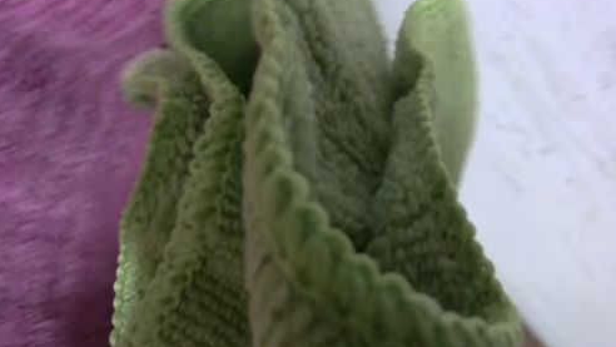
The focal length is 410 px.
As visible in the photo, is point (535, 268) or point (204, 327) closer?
point (204, 327)

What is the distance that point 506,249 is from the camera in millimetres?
324

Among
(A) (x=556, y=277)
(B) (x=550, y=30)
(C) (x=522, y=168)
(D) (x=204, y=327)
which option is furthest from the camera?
(A) (x=556, y=277)

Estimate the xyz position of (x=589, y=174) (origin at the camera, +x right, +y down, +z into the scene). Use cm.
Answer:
(18.3, 0.1, 25.0)

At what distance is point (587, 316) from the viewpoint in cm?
33.6

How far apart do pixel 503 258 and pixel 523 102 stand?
154 mm

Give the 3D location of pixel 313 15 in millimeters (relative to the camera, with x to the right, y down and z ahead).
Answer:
(1, -28, 74)

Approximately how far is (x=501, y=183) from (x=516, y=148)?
0.108ft

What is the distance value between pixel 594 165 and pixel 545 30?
9.8cm

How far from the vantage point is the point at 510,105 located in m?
0.243

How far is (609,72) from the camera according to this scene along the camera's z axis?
204mm

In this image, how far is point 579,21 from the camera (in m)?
0.196

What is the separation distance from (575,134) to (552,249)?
11.1 centimetres

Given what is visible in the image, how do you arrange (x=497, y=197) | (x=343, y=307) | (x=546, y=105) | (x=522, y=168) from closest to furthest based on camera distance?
(x=343, y=307) → (x=546, y=105) → (x=522, y=168) → (x=497, y=197)

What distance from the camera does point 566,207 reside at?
0.273 meters

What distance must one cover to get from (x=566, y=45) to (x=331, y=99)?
191mm

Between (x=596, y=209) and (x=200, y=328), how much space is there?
0.937ft

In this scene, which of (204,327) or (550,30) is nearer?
(204,327)

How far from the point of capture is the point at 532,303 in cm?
35.2

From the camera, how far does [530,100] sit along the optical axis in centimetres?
23.5

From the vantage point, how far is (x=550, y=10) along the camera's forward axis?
199mm

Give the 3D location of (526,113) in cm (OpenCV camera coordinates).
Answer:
(13.5, -3.7, 24.1)
